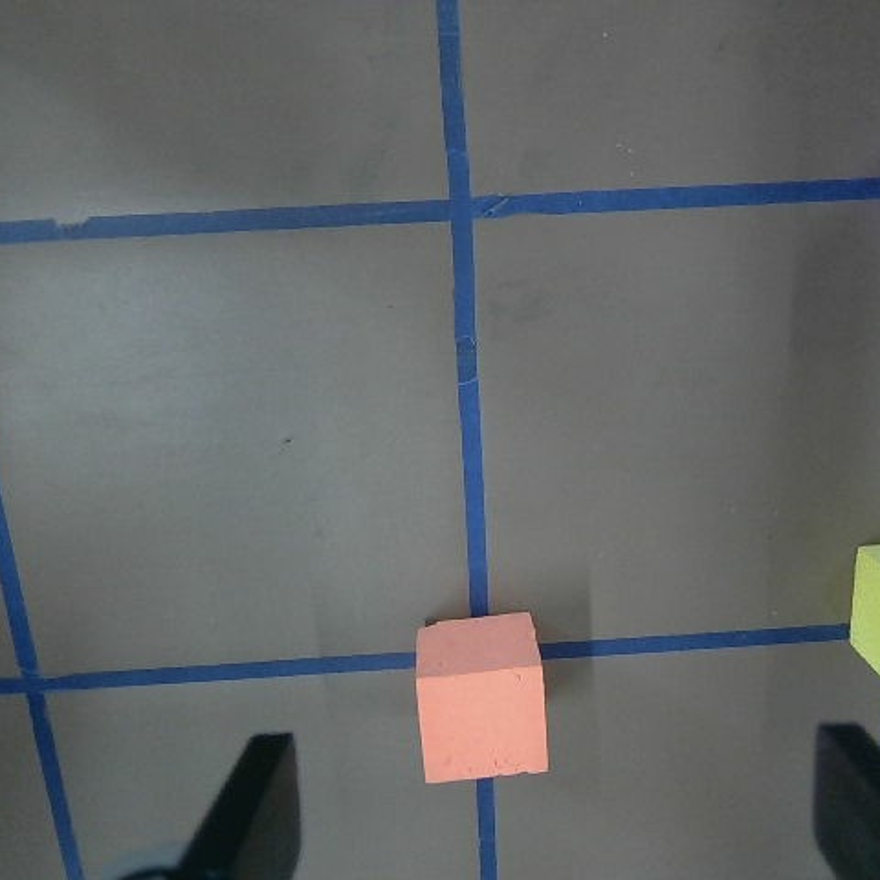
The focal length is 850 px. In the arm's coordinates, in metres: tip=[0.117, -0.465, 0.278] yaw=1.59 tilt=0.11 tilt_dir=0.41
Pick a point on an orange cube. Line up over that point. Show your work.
Orange cube: pixel (481, 697)
Going straight down, the gripper lands at: (488, 436)
Error right in the image ≈ -0.007 m
Error up in the image ≈ -0.115 m
Image right, in the arm's axes = (cos(yaw), sin(yaw)) = (cos(1.59), sin(1.59)) = (-0.019, 1.000)
Image up, in the arm's axes = (-sin(yaw), cos(yaw)) = (-1.000, -0.019)
Move = error right · image right + error up · image up = -0.007 · (-0.019, 1.000) + (-0.115) · (-1.000, -0.019) = (0.115, -0.005) m
Target = tip + move = (0.117, -0.465) + (0.115, -0.005) = (0.232, -0.470) m
Distance to move = √(0.115² + (-0.005)²) = 0.115 m
Lined up to begin with (within 0.02 m)? 0.115 ≥ 0.02, so no
